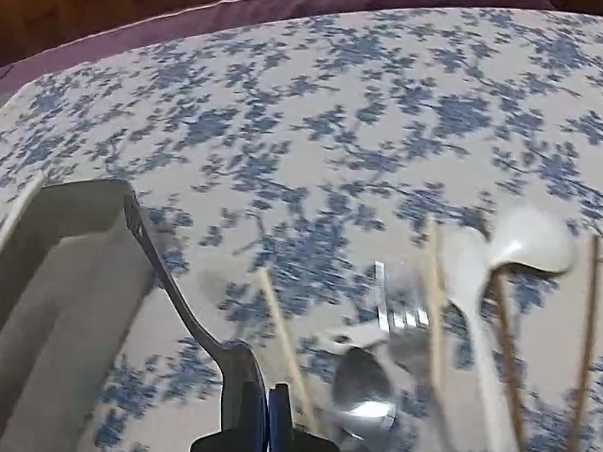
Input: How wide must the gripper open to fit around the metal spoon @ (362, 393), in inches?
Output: 1.4 inches.
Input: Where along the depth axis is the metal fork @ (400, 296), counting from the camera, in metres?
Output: 0.254 metres.
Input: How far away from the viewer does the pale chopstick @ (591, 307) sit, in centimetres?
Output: 21.3 centimetres.
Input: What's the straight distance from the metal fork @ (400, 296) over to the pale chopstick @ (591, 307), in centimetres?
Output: 11.2 centimetres.
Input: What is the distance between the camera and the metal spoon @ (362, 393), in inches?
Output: 8.7 inches.
